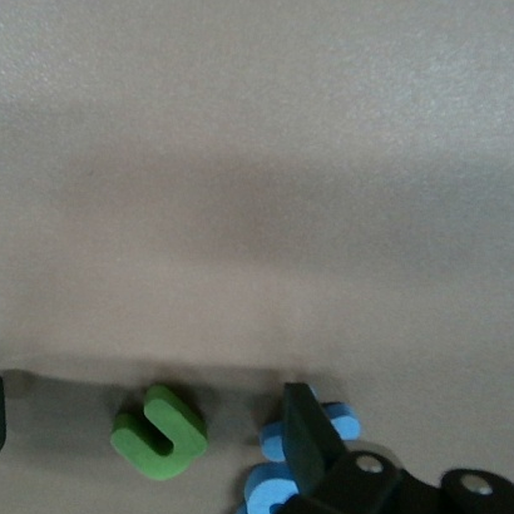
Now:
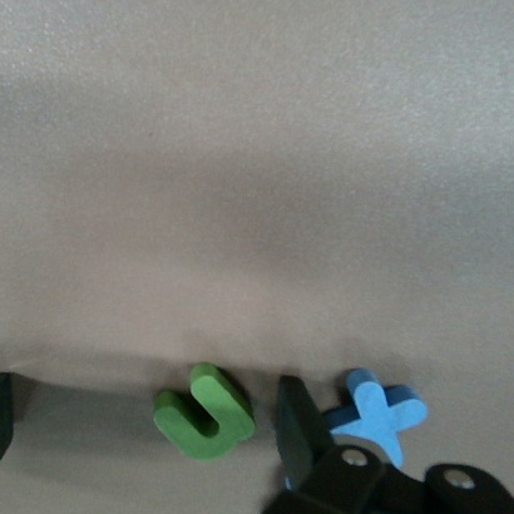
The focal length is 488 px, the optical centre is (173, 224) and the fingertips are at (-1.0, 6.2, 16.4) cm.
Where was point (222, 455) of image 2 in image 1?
[179, 472]
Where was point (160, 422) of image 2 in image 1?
[117, 444]
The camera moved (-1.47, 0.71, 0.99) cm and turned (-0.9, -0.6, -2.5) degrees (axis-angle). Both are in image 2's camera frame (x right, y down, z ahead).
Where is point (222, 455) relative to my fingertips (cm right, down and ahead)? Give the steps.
Match in image 1: (179, 472)
Lens distortion: small
With the camera's turn undone = (179, 472) rotated by (0.9, 0.6, 2.5) degrees = (173, 463)
Shift in x = 173 - 222 = -49 px
Pixels from centre = 173 - 173 = 0 px
Depth = (focal length * move right - pixels from centre * move ahead) / shift = (488 * (-1.47) - 0 * 0.99) / (-49) = (-717.36 - 0) / (-49) = -717.36 / (-49) = 14.6 cm
Right of the camera = (x - centre x) * depth / focal length = (222 - 173) * 14.6 / 488 = 1.5 cm
Down from the camera = (y - centre y) * depth / focal length = (455 - 224) * 14.6 / 488 = 6.9 cm
From the fingertips = (right, down, depth) - fingertips = (1.5, 6.9, 14.6) - (-1.0, 6.2, 16.4) = (2.5, 0.7, -1.8) cm
Between the fingers? maybe
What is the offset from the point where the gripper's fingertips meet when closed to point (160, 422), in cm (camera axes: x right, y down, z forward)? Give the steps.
Match in image 1: (117, 444)
Lens distortion: small
With the camera's turn undone = (117, 444) rotated by (0.9, 0.6, 2.5) degrees = (113, 432)
Shift in x = 113 - 160 = -47 px
Pixels from centre = 113 - 173 = -60 px
Depth = (focal length * move right - pixels from centre * move ahead) / shift = (488 * (-1.47) - (-60) * 0.99) / (-47) = (-717.36 - (-59.4)) / (-47) = -657.96 / (-47) = 14.0 cm
Right of the camera = (x - centre x) * depth / focal length = (160 - 173) * 14.0 / 488 = -0.4 cm
Down from the camera = (y - centre y) * depth / focal length = (422 - 224) * 14.0 / 488 = 5.7 cm
From the fingertips = (right, down, depth) - fingertips = (-0.4, 5.7, 14.0) - (-1.0, 6.2, 16.4) = (0.6, -0.5, -2.4) cm
Between the fingers? yes
